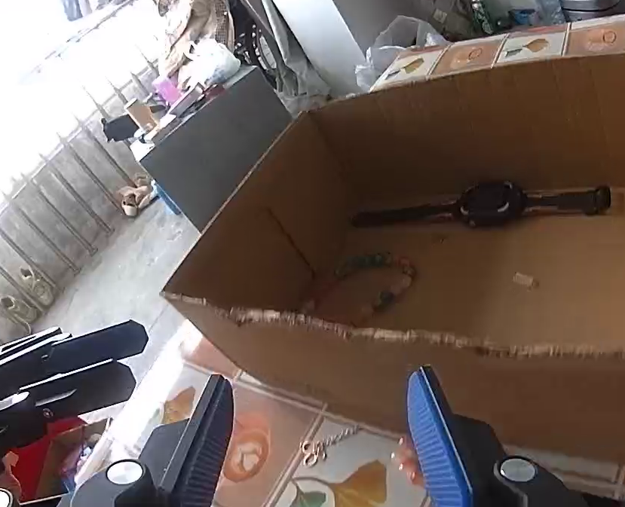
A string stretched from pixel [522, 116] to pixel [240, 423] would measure 320 mm.
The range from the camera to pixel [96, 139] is 2423 mm.
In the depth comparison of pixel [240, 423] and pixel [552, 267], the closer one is pixel [552, 267].
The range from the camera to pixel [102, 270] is 2147 mm.
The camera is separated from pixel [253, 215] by 370 mm.
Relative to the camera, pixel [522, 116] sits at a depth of 310 mm.
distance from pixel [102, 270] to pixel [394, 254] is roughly 2084 mm
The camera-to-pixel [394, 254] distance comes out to 389 mm.
